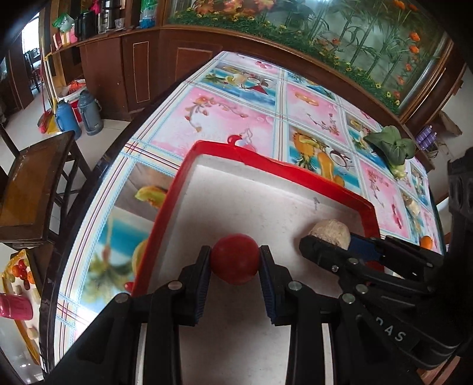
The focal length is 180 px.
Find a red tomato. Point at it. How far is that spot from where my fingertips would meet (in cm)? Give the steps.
Where the fingertips would meet: at (233, 251), depth ≈ 13.1 cm
Red tomato: at (235, 258), depth ≈ 10.0 cm
Forward = object depth - fingertip depth = 10.0 - 13.1 = -3.1 cm
Right of the fingertips ≈ 0.1 cm
Down from the fingertips ≈ -0.4 cm
Straight-line distance = √(forward² + right² + down²) = √((-3.1)² + 0.1² + (-0.4)²) = 3.1 cm
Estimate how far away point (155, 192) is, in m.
0.13
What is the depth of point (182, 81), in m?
0.21
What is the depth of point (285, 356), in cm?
9.8
